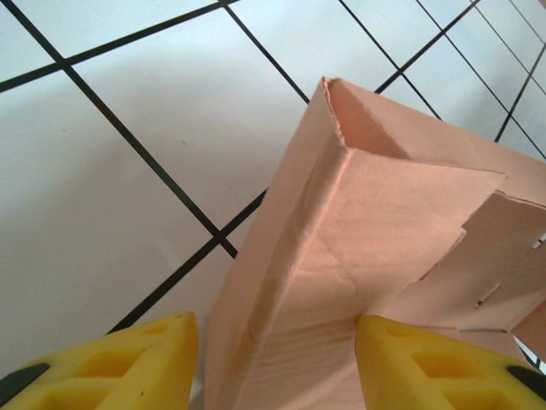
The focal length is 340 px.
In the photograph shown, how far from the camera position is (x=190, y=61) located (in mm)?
174

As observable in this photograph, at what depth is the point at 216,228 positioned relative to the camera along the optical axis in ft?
0.49

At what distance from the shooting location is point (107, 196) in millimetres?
135

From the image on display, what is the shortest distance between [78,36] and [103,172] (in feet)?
0.22

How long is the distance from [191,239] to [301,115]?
99 mm

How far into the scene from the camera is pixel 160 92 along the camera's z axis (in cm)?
16.0

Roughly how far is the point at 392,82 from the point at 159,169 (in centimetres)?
18.7

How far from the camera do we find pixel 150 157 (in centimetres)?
14.8

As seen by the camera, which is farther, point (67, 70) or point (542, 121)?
point (542, 121)

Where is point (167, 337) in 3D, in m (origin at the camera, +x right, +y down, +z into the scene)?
(-0.023, 0.029, 0.076)

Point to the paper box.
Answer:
[367,214]

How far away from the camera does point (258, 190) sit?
0.17 m

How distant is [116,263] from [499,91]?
36.5 cm

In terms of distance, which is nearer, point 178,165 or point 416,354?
point 416,354

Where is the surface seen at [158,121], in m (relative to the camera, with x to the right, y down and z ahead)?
(-0.052, -0.039, 0.155)

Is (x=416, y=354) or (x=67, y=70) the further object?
(x=67, y=70)

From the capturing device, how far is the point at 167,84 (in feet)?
0.54

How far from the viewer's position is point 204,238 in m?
0.15
